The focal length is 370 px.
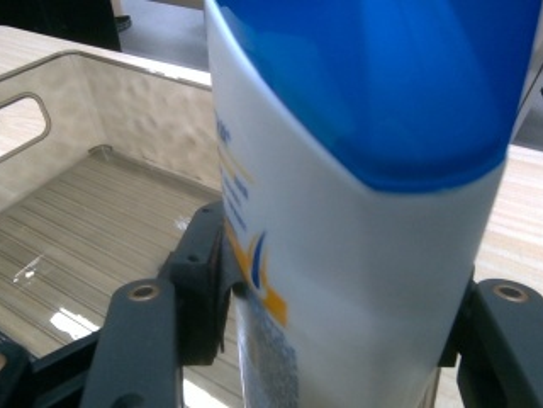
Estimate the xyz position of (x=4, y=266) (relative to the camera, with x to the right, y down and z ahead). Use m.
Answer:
(-0.153, 0.036, 0.209)

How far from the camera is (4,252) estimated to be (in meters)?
0.22

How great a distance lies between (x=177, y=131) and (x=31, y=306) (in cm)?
13.4

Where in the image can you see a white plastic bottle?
[360,255]

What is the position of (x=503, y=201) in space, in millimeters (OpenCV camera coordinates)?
(163, -2, 259)

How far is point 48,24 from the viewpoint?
116.3 centimetres

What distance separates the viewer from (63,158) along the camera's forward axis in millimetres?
267

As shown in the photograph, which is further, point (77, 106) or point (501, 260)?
point (77, 106)

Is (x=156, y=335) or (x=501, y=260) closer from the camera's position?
(x=156, y=335)

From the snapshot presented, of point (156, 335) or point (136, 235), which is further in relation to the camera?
point (136, 235)

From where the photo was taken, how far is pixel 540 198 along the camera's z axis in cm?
26.2

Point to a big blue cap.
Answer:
[384, 77]

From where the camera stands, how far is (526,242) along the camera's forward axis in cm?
23.2

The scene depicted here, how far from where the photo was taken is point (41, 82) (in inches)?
9.17

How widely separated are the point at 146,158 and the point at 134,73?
2.63 inches

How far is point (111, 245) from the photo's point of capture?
22.3 cm

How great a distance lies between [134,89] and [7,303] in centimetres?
14.7

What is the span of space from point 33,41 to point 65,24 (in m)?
0.88

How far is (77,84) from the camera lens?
0.25m
